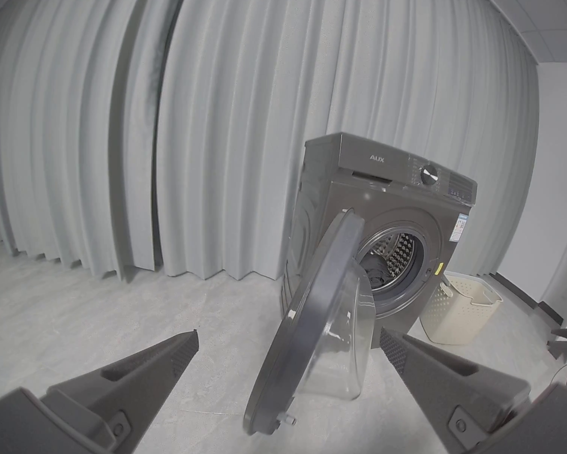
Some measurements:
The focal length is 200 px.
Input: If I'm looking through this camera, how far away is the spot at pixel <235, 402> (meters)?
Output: The photo places the spot at pixel <235, 402> at a depth of 0.507 m.
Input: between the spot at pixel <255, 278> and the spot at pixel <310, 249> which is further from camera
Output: Of the spot at pixel <255, 278> and the spot at pixel <310, 249>, the one sitting further away is the spot at pixel <255, 278>.
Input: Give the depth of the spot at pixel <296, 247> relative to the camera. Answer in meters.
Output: The spot at pixel <296, 247> sits 0.776 m from the camera.
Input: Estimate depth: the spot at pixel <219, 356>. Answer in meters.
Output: The estimated depth of the spot at pixel <219, 356> from the camera is 0.671 m.
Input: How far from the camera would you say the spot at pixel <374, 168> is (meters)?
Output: From the lens, the spot at pixel <374, 168> is about 0.459 m away.
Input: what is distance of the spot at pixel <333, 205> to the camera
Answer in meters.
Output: From the lens, the spot at pixel <333, 205> is about 0.495 m away.
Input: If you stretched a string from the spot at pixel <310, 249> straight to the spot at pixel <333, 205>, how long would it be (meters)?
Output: The vector from the spot at pixel <310, 249> to the spot at pixel <333, 205> has a length of 0.155 m.
